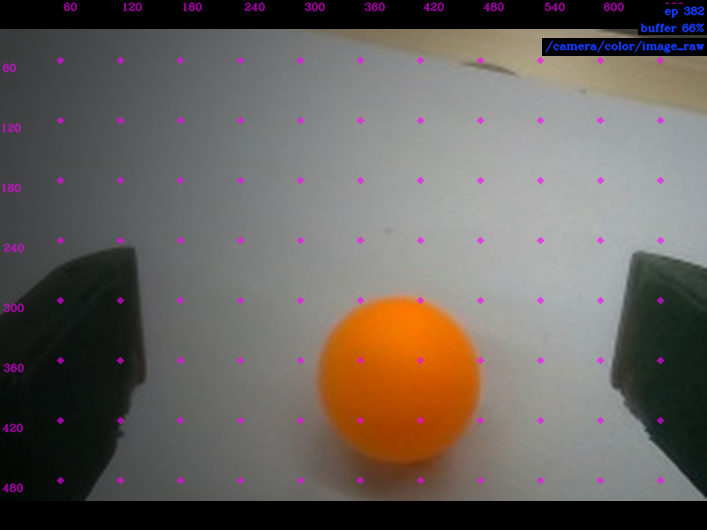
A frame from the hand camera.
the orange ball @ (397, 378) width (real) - 3.9 centimetres
